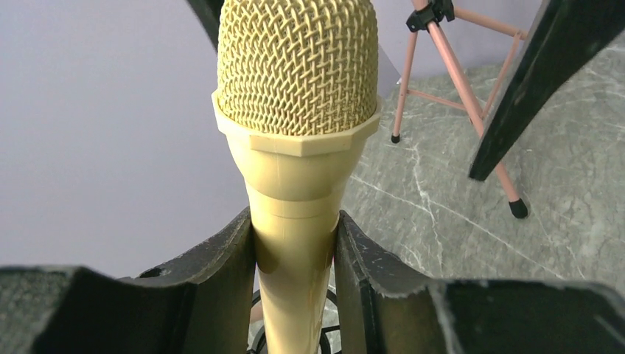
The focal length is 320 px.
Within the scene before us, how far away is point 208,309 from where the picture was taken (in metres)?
0.072

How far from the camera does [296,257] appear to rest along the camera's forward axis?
0.389ft

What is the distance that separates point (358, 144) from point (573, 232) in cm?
46.0

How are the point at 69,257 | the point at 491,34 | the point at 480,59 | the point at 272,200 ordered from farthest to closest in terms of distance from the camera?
the point at 480,59 → the point at 491,34 → the point at 69,257 → the point at 272,200

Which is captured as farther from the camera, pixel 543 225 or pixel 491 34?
pixel 491 34

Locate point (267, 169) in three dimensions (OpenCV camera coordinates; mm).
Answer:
(-12, -3, 88)

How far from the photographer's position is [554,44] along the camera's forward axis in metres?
0.061

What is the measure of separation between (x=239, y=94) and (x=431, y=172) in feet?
1.988

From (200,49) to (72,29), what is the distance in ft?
0.662

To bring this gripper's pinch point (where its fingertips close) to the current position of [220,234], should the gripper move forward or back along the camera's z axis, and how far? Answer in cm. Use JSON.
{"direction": "back", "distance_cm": 4.1}

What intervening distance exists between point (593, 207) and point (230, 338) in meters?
0.502

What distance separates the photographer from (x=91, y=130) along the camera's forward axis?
0.526m

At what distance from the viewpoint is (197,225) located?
64.3 centimetres

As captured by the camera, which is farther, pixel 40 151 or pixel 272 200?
pixel 40 151

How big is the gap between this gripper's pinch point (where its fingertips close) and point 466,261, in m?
0.414

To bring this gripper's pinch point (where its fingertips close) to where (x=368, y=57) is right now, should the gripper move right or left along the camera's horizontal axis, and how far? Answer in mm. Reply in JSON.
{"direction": "right", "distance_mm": 20}

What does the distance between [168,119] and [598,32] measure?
0.635 metres

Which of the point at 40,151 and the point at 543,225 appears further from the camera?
the point at 40,151

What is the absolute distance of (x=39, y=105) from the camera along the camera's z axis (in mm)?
483

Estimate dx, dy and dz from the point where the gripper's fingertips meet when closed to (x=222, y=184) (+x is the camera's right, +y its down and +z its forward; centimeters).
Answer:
(-18.0, -0.7, 51.9)

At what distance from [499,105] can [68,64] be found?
625 mm

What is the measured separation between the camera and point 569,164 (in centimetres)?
46.3

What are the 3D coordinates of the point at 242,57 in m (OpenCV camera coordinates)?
(-0.017, -0.029, 0.077)

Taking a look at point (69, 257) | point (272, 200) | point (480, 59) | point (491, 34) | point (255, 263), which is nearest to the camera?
point (272, 200)

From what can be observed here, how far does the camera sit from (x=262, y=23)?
0.241ft

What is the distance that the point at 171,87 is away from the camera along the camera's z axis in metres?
0.596

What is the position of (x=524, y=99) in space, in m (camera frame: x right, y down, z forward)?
(0.050, -0.019, 0.074)
